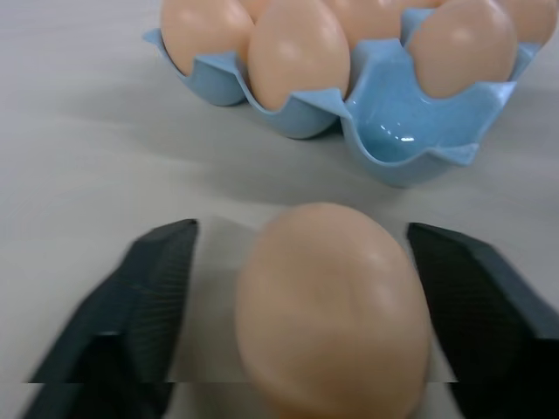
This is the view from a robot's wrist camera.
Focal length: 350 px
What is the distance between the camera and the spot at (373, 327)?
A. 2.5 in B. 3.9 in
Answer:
A
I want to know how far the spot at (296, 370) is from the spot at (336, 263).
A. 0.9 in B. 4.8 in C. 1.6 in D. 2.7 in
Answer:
A
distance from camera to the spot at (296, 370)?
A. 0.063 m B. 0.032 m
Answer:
A
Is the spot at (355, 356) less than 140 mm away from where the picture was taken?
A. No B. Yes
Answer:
B
